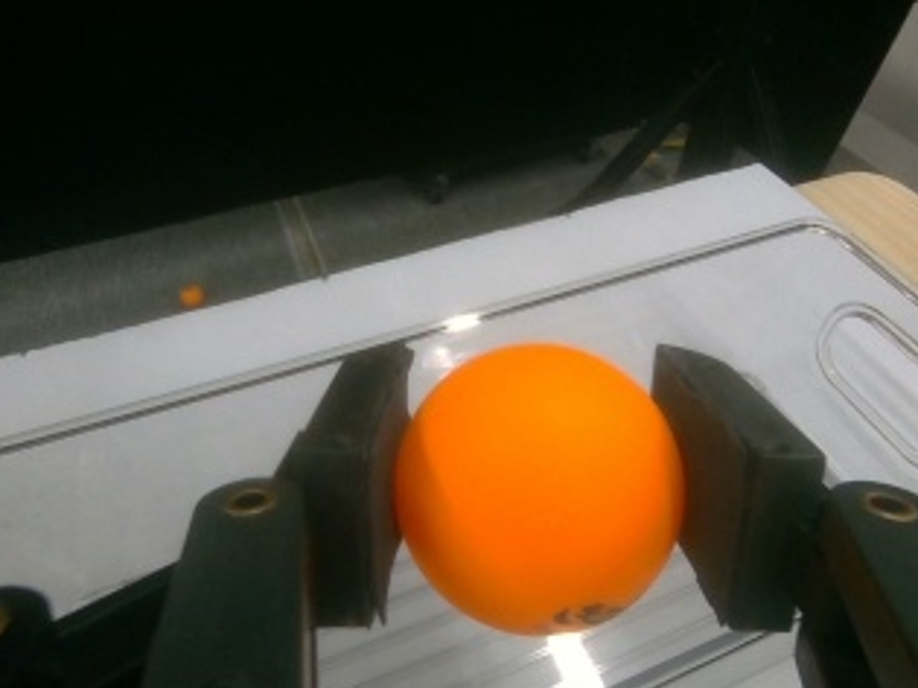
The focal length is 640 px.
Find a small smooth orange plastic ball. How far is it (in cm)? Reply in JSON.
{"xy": [537, 467], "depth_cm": 6.5}
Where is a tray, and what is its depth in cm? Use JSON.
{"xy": [48, 511], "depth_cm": 15.9}
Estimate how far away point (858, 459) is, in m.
0.222
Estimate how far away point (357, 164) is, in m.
1.240
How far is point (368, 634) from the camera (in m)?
0.184
